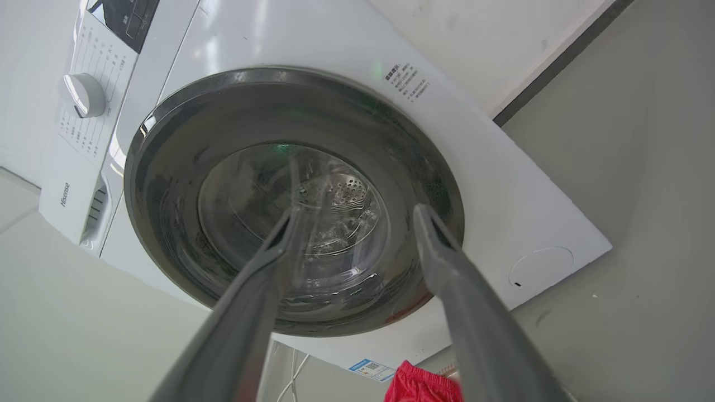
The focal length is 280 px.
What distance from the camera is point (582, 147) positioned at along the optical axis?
2.147ft

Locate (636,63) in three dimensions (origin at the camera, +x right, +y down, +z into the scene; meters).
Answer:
(0.689, -0.328, 0.643)

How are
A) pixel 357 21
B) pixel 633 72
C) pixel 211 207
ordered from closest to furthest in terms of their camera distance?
pixel 357 21, pixel 211 207, pixel 633 72

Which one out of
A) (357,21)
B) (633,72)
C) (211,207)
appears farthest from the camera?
(633,72)

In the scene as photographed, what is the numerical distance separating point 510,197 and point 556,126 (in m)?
0.525

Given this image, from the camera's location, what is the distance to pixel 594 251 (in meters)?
0.474

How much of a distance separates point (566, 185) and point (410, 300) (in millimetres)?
474

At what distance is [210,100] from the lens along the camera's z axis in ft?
0.997

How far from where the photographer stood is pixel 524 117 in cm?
90.4

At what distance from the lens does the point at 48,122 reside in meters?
0.386

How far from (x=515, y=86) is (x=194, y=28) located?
960 mm

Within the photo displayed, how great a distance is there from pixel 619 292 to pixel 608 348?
9.4 centimetres

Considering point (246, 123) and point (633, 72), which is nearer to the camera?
point (246, 123)

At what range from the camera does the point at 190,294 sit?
0.507m

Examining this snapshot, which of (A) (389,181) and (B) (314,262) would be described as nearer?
(A) (389,181)

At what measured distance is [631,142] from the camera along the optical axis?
22.04 inches

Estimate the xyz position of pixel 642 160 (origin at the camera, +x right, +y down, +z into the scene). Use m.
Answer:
(0.565, -0.073, 0.522)

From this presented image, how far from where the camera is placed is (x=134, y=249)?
0.489 m

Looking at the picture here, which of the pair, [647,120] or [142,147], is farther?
[647,120]

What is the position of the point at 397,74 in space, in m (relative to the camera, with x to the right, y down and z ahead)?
(0.049, -0.142, 0.319)

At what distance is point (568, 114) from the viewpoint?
0.749m

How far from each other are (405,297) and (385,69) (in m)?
0.359

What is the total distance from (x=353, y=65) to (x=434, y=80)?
96mm
